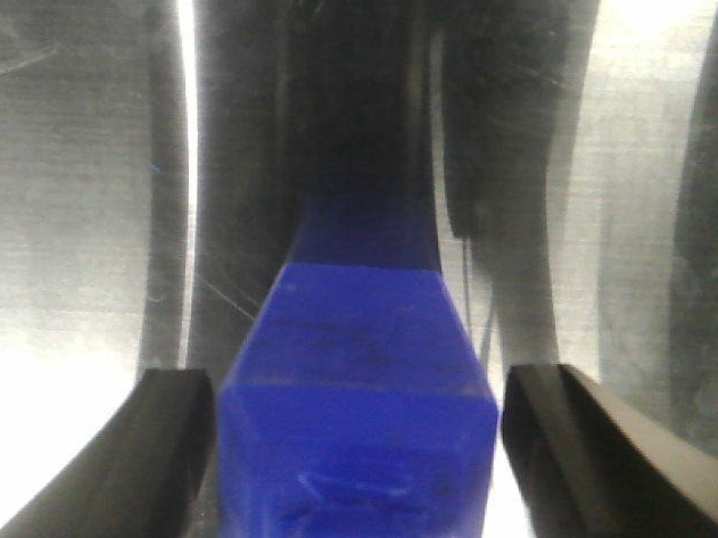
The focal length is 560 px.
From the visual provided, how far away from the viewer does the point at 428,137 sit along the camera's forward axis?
0.490ft

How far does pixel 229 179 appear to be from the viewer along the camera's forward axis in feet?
0.501

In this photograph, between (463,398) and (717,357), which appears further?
(717,357)

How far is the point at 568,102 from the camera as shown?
5.77 inches

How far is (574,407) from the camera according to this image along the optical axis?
0.319ft

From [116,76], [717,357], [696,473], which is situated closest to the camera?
[696,473]

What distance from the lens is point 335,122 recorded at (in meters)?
0.148

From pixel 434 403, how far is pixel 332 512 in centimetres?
2.3

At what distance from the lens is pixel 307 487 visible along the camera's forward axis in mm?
88

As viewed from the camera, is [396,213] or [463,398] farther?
[396,213]

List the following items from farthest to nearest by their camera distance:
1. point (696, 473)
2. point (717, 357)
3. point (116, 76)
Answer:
1. point (717, 357)
2. point (116, 76)
3. point (696, 473)

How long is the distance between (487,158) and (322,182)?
4.5 cm

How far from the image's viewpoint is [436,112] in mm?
148

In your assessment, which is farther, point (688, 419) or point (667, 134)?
point (688, 419)

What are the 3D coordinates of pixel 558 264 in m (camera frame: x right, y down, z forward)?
(0.056, -0.001, 0.159)

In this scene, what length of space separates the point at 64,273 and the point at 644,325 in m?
0.166

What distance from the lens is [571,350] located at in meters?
0.166

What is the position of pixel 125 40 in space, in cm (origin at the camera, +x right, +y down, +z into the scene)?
(-6.0, -5.9, 14.3)

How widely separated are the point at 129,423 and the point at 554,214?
118mm

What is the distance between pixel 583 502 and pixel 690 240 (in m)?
0.108

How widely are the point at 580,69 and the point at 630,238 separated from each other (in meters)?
0.048

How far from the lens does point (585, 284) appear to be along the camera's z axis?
16.0cm

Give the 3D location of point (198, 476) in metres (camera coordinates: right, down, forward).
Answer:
(-0.028, 0.036, 0.100)
